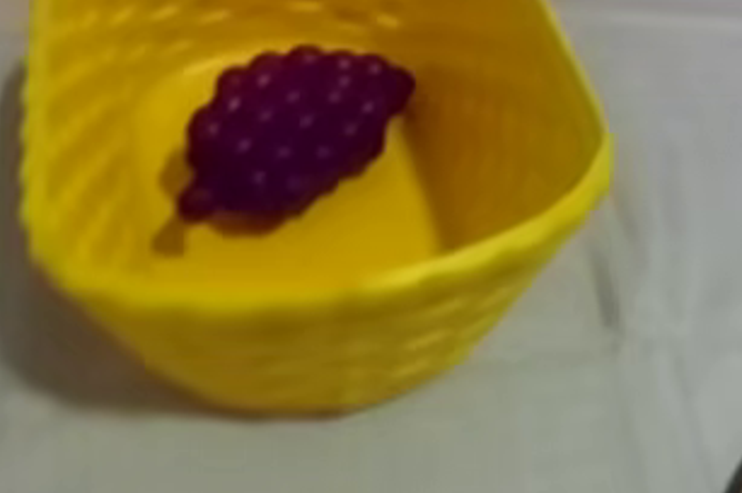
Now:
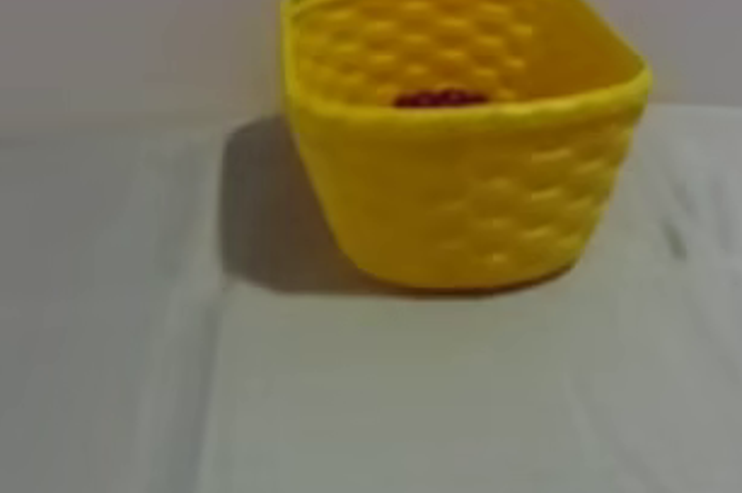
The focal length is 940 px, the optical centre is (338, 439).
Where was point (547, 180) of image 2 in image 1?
[432, 328]
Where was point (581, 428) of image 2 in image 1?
out of view
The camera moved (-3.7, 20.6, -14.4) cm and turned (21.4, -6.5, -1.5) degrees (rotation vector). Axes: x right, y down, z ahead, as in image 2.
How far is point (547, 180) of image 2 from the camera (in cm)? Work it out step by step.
Match in image 1: (432, 328)
Lens distortion: too large to triangulate
Depth ≈ 43.9 cm
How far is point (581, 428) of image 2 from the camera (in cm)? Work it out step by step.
Match in image 1: out of view, so can't triangulate
Depth ≈ 41.9 cm
